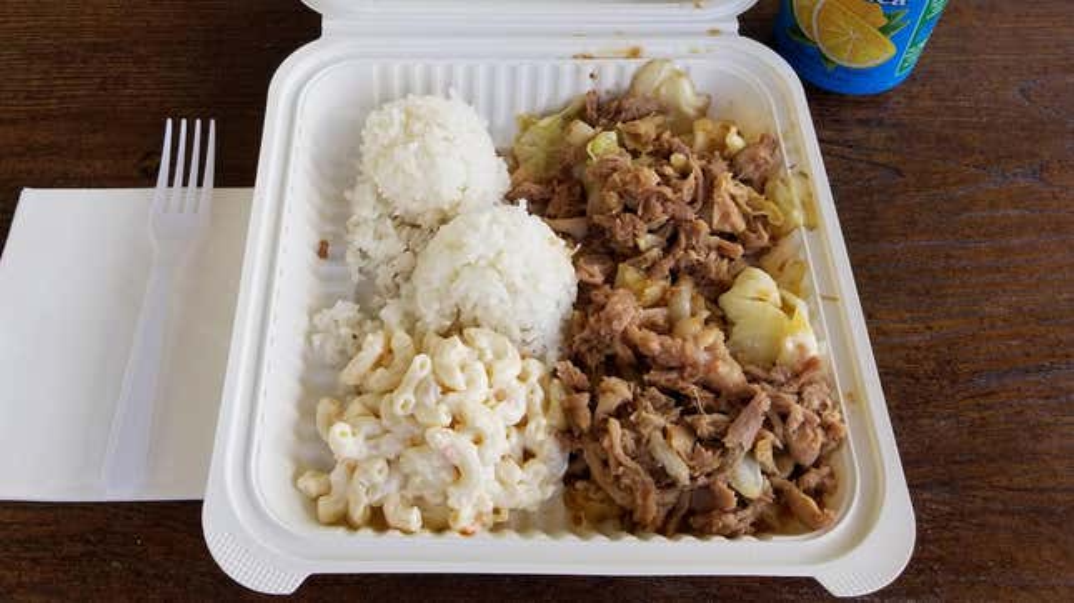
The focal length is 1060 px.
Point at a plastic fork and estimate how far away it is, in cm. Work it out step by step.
Position in the image: (155, 307)
Opposite edges: (115, 497), (198, 120)
Size in pixels = √((198 − 115)² + (497 − 120)²) = 386 px
Real size ≈ 14.9 cm
Depth = focal length × real size / size in pixels = 1060 × 14.9 / 386 = 40.9 cm
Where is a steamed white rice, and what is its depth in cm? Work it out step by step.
Position in the image: (497, 279)
Opposite edges: (415, 267), (576, 292)
Size in pixels = √((576 − 415)² + (292 − 267)²) = 163 px
Real size ≈ 6.2 cm
Depth = focal length × real size / size in pixels = 1060 × 6.2 / 163 = 40.3 cm
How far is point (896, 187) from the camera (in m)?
0.478
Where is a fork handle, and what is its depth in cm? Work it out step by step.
Position in the image: (140, 388)
Opposite edges: (119, 497), (165, 257)
Size in pixels = √((165 − 119)² + (497 − 257)²) = 244 px
Real size ≈ 9.0 cm
Depth = focal length × real size / size in pixels = 1060 × 9.0 / 244 = 39.1 cm
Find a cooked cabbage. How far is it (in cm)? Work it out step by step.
Position in the image: (766, 322)
Opposite edges: (735, 279), (800, 362)
Size in pixels = √((800 − 735)² + (362 − 279)²) = 105 px
Real size ≈ 3.9 cm
Depth = focal length × real size / size in pixels = 1060 × 3.9 / 105 = 39.4 cm
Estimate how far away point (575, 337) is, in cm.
40.2
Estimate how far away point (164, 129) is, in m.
0.494
